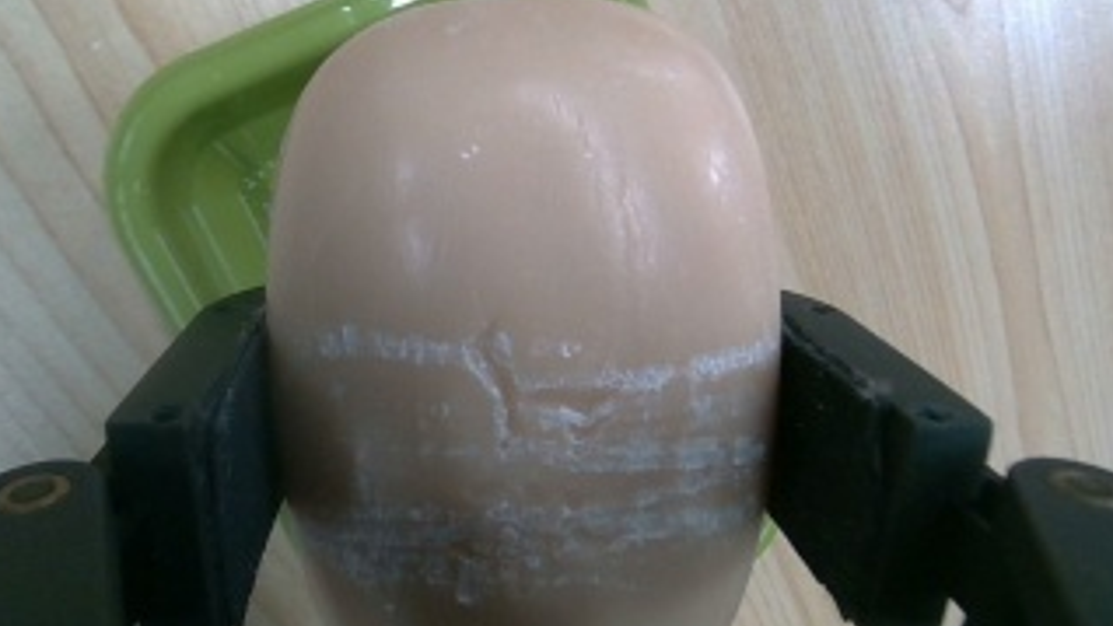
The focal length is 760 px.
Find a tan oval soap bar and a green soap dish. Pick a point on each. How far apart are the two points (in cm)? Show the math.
Tan oval soap bar: pixel (519, 274), depth ≈ 7.1 cm
Green soap dish: pixel (197, 138), depth ≈ 12.9 cm
Offset in the image plane ≈ 5.8 cm
Depth offset = 12.9 - 7.1 = 5.8 cm
Total distance = sqrt(offset in the image plane^2 + depth offset^2) = sqrt(5.8^2 + 5.8^2) = 8.2 cm
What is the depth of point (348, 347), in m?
0.076
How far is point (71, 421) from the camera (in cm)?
15.4
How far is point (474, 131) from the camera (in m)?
0.071
